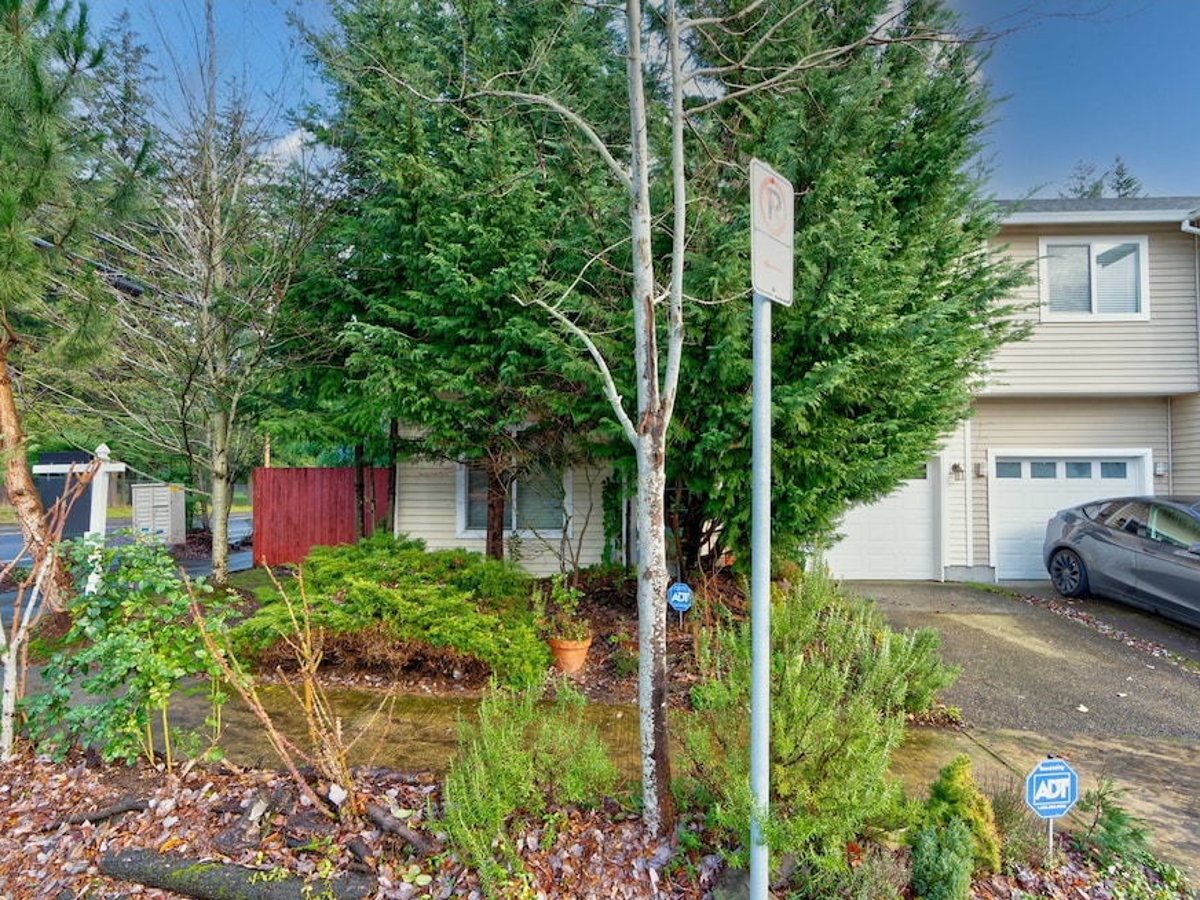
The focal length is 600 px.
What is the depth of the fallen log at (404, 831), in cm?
254.2
